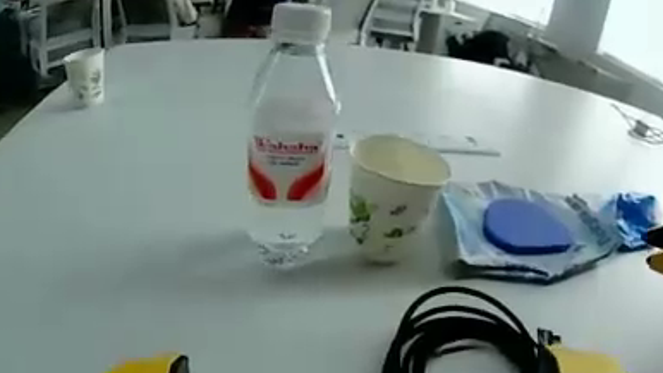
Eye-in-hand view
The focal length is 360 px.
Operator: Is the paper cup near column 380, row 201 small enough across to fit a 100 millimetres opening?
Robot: yes
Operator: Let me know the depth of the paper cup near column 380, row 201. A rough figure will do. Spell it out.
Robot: two hundred forty-three millimetres
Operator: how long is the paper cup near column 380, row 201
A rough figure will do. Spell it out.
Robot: ninety-four millimetres
